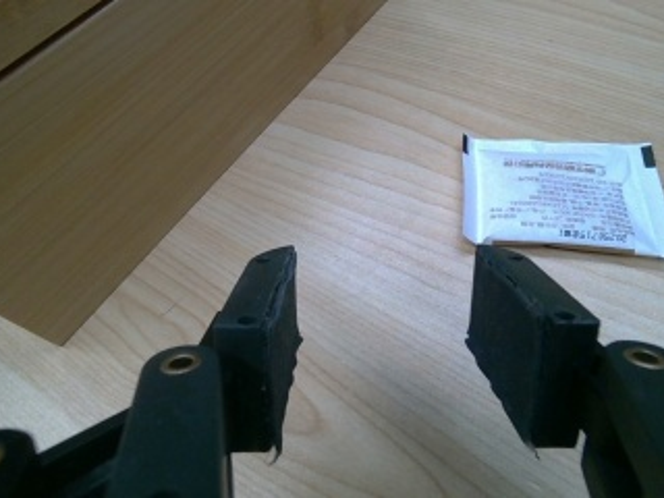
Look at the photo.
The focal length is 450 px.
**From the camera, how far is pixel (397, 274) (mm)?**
approximately 151 mm

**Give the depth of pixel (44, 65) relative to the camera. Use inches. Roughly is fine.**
approximately 4 in

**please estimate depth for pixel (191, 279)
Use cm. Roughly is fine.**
approximately 16 cm

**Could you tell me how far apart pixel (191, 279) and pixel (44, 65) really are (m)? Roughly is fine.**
approximately 0.08 m

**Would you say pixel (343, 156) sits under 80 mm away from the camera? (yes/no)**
no

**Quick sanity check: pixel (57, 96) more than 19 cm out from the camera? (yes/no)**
no

